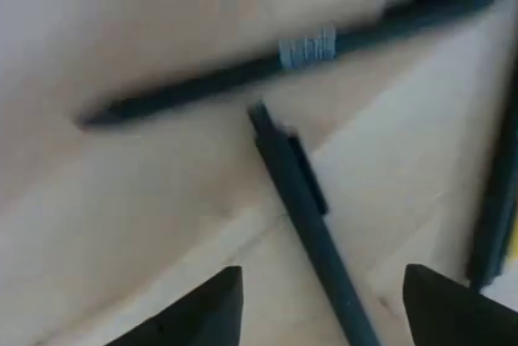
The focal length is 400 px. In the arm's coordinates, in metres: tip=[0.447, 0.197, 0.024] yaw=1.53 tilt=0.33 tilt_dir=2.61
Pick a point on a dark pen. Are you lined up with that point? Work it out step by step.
Dark pen: at (328, 276)
Going straight down, the gripper lands at: (311, 264)
Offset right in the image ≈ 0.006 m
Offset up in the image ≈ -0.004 m
Image right, in the arm's axes = (cos(yaw), sin(yaw)) = (cos(1.53), sin(1.53)) = (0.041, 0.999)
Image up, in the arm's axes = (-sin(yaw), cos(yaw)) = (-0.999, 0.041)
Move = offset right * image right + offset up * image up = 0.006 * (0.041, 0.999) + (-0.004) * (-0.999, 0.041) = (0.004, 0.006) m
Goal = tip + move = (0.447, 0.197) + (0.004, 0.006) = (0.451, 0.203) m
Length of the move = sqrt(0.004^2 + 0.006^2) = 0.007 m
Lined up (within 0.02 m)? 0.007 < 0.02, so yes
